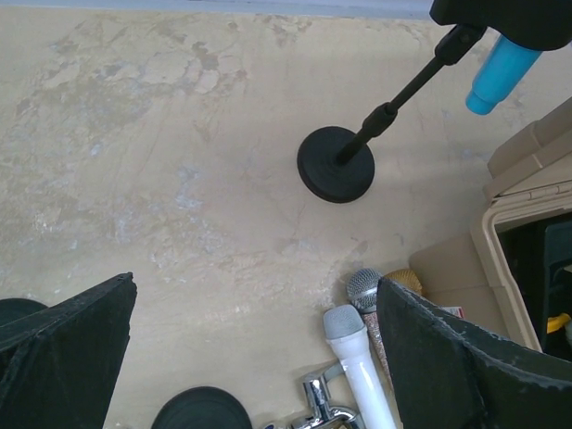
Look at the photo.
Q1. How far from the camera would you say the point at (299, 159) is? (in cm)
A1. 53.6 centimeters.

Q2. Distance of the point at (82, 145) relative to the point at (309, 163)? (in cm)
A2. About 28.1 centimeters.

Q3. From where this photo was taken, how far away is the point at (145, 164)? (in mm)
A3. Estimated at 486 millimeters.

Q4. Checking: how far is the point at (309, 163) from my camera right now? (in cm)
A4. About 53.2 centimeters.

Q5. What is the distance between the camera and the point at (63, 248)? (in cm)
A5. Approximately 43.5 centimeters.

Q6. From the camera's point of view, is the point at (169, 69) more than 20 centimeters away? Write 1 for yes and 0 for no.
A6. 1

